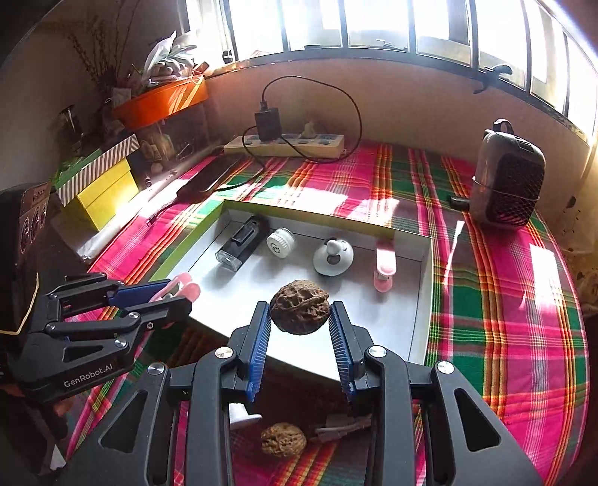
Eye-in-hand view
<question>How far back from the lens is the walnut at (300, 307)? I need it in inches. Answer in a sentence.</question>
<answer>It's 4.3 in away.</answer>
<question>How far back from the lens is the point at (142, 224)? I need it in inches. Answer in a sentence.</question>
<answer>It's 13.0 in away.</answer>
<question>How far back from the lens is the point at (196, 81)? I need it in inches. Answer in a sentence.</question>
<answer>It's 16.2 in away.</answer>
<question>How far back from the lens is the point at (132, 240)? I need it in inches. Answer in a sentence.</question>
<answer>It's 12.1 in away.</answer>
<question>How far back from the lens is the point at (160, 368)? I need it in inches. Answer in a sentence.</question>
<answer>It's 2.5 in away.</answer>
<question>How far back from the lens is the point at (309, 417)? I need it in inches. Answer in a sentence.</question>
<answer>It's 5.3 in away.</answer>
